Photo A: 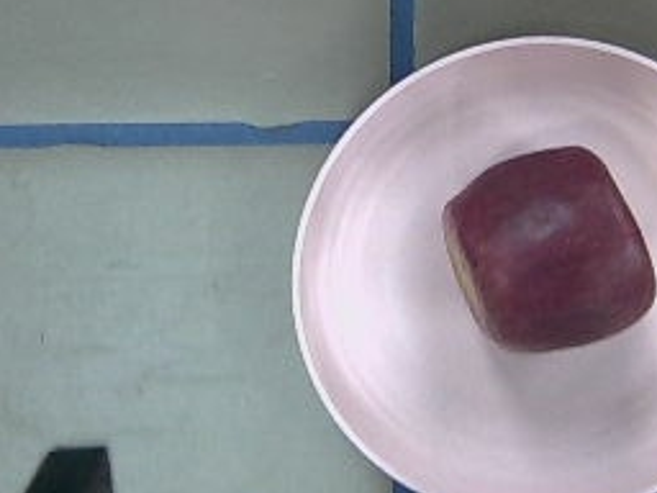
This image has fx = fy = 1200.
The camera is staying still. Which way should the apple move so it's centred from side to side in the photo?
left
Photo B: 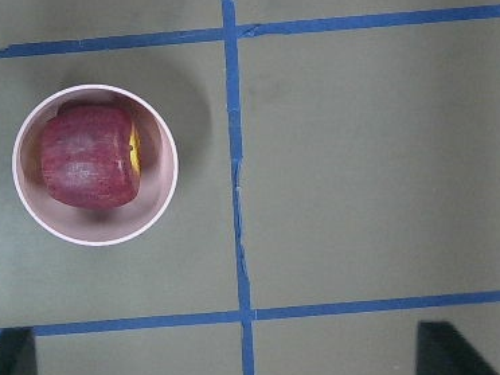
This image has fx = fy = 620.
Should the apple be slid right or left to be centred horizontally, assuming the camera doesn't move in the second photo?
right
